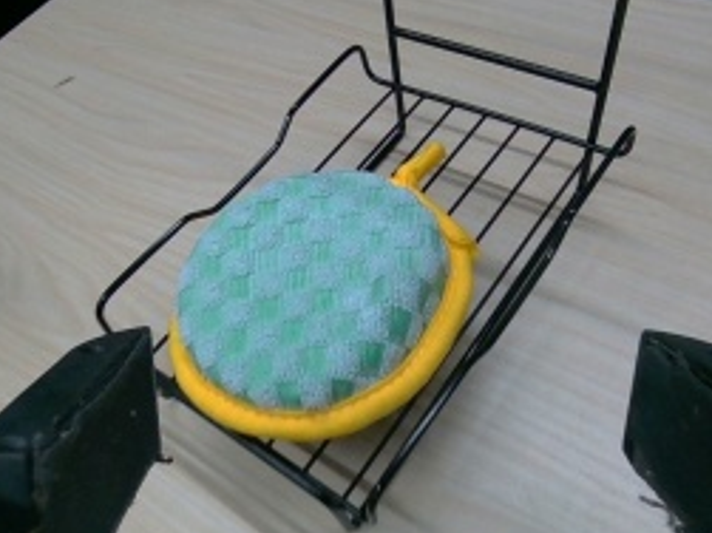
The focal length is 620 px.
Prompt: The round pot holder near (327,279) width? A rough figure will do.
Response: 117 mm

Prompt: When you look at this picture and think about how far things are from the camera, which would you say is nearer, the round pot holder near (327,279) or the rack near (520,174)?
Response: the round pot holder

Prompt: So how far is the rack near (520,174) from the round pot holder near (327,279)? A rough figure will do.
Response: 148 mm

